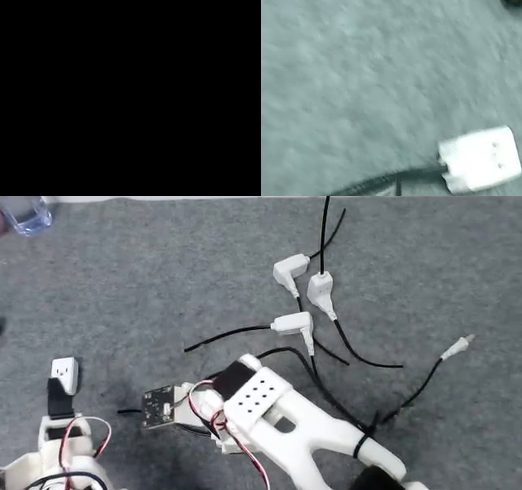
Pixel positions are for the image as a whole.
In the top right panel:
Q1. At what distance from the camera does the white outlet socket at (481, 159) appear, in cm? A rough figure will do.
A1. 19cm

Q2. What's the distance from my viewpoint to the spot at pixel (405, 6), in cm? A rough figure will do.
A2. 22cm

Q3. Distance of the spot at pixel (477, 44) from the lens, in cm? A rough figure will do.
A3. 25cm

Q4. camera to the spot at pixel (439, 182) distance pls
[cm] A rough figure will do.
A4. 20cm

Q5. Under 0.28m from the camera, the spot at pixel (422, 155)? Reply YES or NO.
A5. YES

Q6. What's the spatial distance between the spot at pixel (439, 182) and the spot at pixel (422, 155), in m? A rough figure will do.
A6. 0.02m

